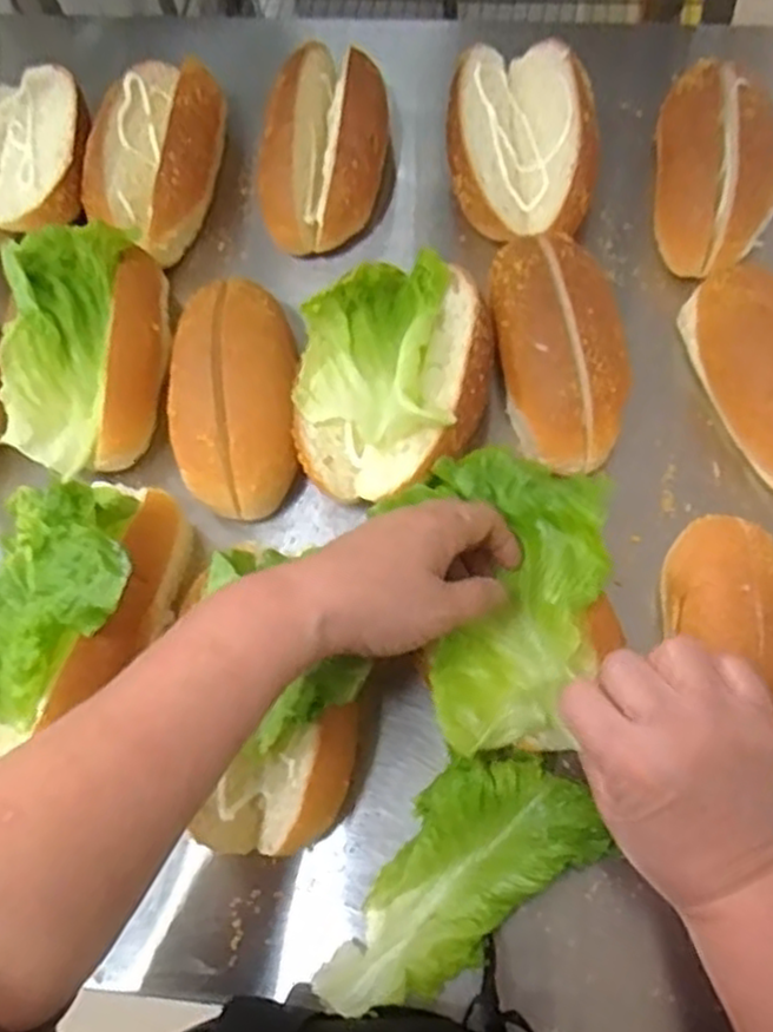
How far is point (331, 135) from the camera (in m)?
0.539
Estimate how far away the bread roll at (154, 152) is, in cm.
57.0
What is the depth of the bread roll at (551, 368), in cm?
50.5
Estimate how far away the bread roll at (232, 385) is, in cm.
49.5
